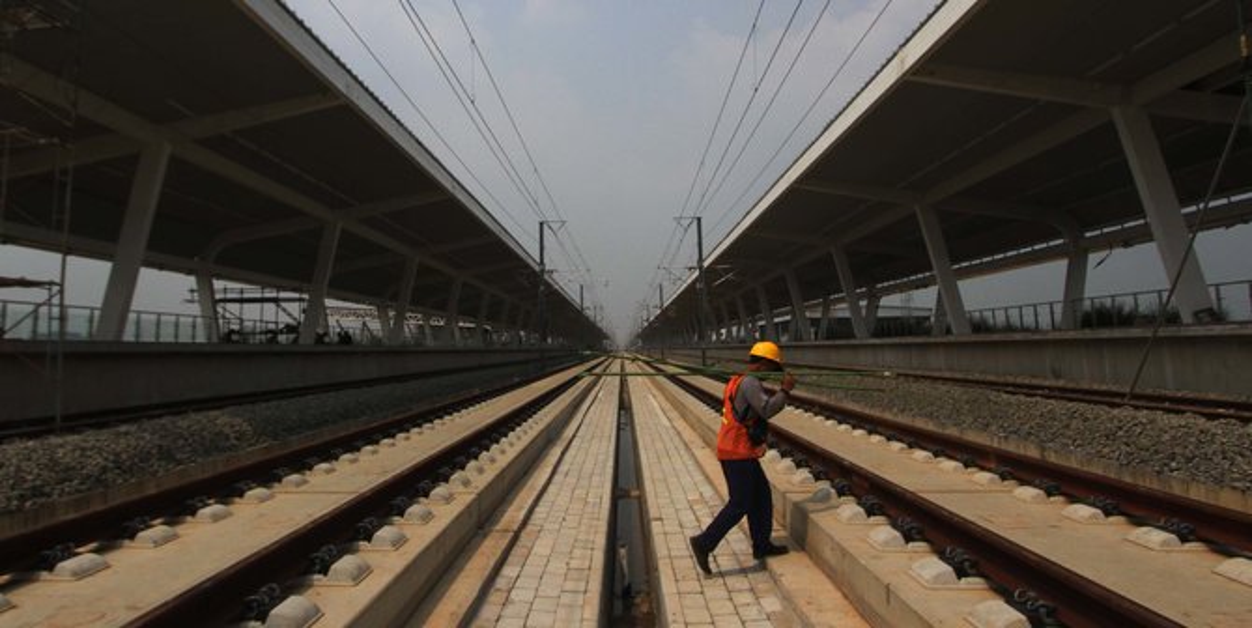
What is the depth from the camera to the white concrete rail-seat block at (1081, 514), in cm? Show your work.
Edge pixels: (1063, 509), (1106, 518)
Physical size across the view ≈ 35.5 cm
Size in pixels = √((1106 - 1063)² + (518 - 509)²) = 44 px
Focal length ≈ 770 px
Depth = focal length × physical size / size in pixels = 770 × 35.5 / 44 = 621.2 cm
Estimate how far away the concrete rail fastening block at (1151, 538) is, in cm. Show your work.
Edge pixels: (1130, 532), (1182, 546)
Physical size across the view ≈ 37.5 cm
Size in pixels = √((1182 - 1130)² + (546 - 532)²) = 54 px
Depth = focal length × physical size / size in pixels = 770 × 37.5 / 54 = 534.7 cm
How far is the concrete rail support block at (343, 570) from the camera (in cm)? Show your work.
Edge pixels: (321, 585), (359, 553)
Physical size across the view ≈ 31.1 cm
Size in pixels = √((359 - 321)² + (585 - 553)²) = 50 px
Depth = focal length × physical size / size in pixels = 770 × 31.1 / 50 = 478.9 cm
